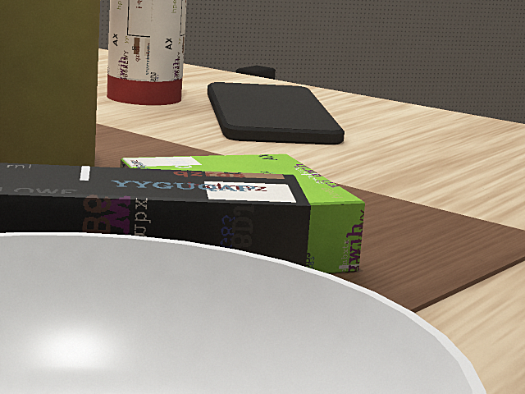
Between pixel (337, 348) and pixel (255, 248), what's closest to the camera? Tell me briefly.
It looks like pixel (337, 348) is nearer.

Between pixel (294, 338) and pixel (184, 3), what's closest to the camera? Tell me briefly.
It looks like pixel (294, 338) is nearer.

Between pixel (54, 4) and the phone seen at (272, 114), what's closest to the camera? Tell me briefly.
It looks like pixel (54, 4) is nearer.

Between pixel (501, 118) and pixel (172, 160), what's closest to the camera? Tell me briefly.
It looks like pixel (172, 160) is nearer.

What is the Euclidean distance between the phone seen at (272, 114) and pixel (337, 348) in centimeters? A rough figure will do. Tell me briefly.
It's about 40 centimeters.

